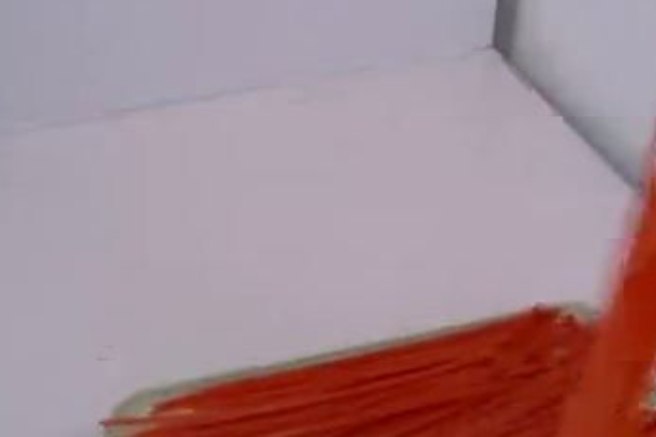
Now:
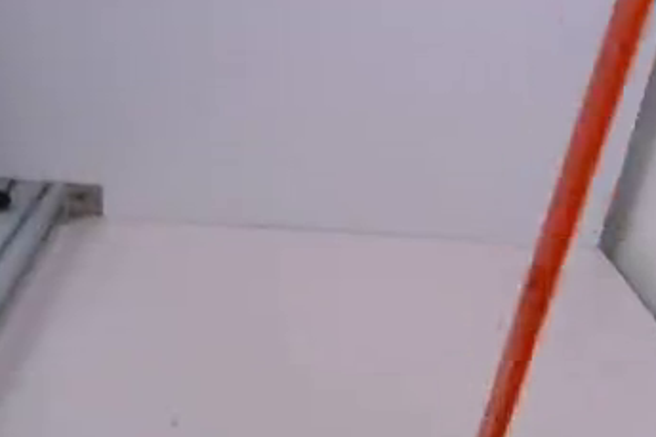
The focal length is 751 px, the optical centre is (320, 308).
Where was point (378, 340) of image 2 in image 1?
[286, 211]
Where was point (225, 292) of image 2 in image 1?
[117, 197]
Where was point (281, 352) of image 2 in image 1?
[189, 249]
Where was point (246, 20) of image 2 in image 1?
out of view
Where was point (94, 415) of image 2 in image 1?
[15, 370]
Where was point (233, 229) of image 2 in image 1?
[108, 120]
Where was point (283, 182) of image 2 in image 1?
[146, 56]
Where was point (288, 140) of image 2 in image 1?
[139, 8]
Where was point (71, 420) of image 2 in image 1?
out of view
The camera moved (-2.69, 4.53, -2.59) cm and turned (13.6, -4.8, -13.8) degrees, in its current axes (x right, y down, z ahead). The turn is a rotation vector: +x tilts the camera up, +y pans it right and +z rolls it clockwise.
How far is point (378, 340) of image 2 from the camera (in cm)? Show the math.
Match in image 1: (286, 211)
Lens distortion: small
Corrected for the turn = (286, 211) rotated by (-13.6, 4.8, 13.8) degrees = (351, 391)
Parallax in y = 391 − 340 = 51 px
Pixels from centre = 391 − 308 = 83 px
Depth = (focal length × move down − pixels from centre × move ahead) / parallax = (751 × 4.53 − 83 × (-2.59)) / 51 = (3402.03 − (-214.97)) / 51 = 3617 / 51 = 70.9 cm
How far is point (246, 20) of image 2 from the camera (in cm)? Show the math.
Match in image 1: out of view, so can't triangulate
Depth by eye ≈ 78.3 cm
